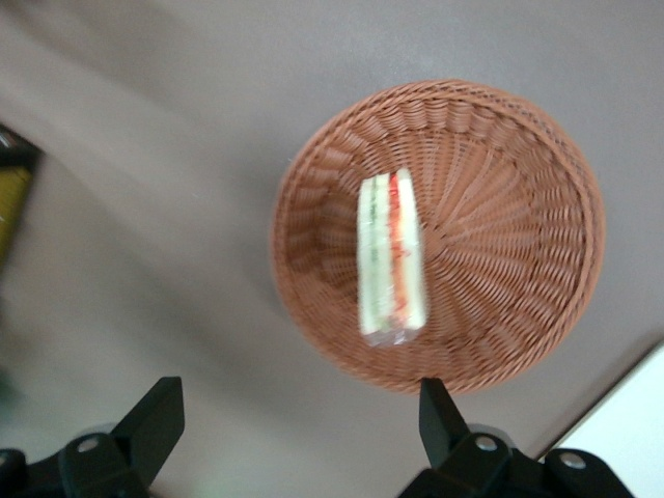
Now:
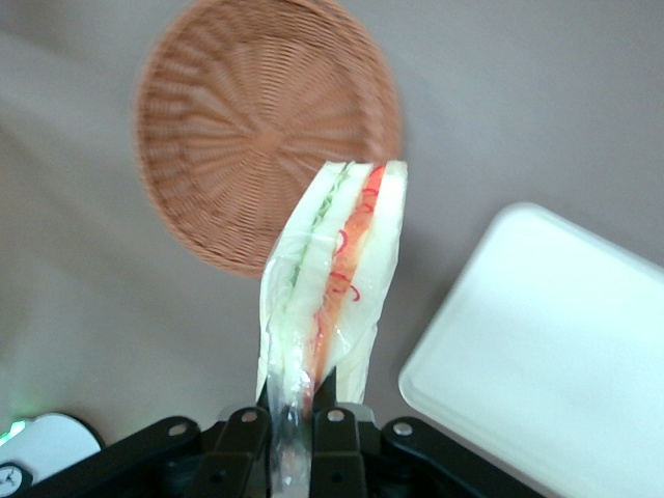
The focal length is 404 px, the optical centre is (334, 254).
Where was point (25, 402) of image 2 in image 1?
hidden
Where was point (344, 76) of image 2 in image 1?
[527, 189]
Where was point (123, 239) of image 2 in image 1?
[223, 319]
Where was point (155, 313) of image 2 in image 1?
[252, 396]
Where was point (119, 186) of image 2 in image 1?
[225, 263]
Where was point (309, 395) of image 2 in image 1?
moved
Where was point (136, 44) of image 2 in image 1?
[267, 109]
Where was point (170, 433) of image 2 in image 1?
on the gripper
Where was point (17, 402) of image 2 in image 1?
hidden
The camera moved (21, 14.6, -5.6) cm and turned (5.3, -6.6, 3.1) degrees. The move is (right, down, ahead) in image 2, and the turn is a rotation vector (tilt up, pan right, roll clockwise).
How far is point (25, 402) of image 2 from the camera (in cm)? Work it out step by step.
In image 1: hidden, so can't triangulate
Depth by eye ≈ 62.9 cm
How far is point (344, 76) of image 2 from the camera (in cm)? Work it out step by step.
In image 1: (527, 189)
Lens distortion: small
With the camera's turn undone = (527, 189) rotated by (-5.3, 6.6, -3.1) degrees = (582, 212)
Parallax in x = 582 - 344 = 238 px
Pixels from centre = 582 - 334 = 248 px
Depth = (focal length * move right - pixels from centre * move ahead) / parallax = (404 * 21 - 248 * (-5.6)) / 238 = (8484 - (-1388.8)) / 238 = 9872.8 / 238 = 41.5 cm
